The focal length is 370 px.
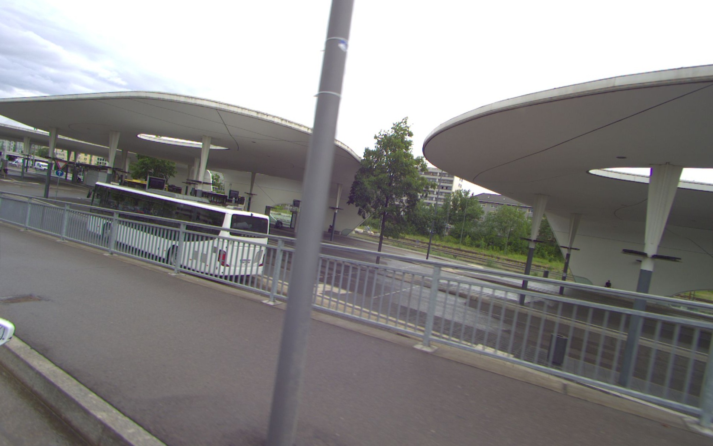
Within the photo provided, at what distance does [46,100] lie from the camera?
76.9ft

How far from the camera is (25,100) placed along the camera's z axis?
25.4 m

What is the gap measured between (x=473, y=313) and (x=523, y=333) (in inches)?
110

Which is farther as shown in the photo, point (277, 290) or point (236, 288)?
point (277, 290)

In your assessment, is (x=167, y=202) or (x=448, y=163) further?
(x=448, y=163)

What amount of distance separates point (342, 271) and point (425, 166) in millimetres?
23614

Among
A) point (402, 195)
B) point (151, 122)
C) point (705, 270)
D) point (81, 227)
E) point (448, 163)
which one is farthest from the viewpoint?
point (705, 270)

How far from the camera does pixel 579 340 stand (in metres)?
16.9

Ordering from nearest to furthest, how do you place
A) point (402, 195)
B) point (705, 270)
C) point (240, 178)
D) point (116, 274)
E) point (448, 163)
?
point (116, 274) < point (448, 163) < point (402, 195) < point (705, 270) < point (240, 178)

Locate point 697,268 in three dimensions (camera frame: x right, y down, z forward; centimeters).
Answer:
(3129, 312, 3381)

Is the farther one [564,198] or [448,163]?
[564,198]

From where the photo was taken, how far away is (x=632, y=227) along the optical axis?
112 ft

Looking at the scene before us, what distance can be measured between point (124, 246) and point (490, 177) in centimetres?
1652

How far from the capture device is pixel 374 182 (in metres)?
25.3

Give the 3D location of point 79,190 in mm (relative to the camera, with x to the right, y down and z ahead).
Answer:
(-45583, -6644, 59893)

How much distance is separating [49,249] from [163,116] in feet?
43.9

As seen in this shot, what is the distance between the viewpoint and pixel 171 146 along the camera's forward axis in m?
37.3

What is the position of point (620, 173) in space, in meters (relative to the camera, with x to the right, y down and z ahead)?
(12.40, -2.68, 17.31)

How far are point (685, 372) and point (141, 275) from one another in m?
19.2

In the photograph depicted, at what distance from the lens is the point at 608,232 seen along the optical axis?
37236mm

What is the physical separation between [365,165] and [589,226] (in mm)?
26409

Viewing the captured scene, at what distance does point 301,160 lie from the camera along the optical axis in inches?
1008

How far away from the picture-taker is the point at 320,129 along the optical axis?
80.1 inches
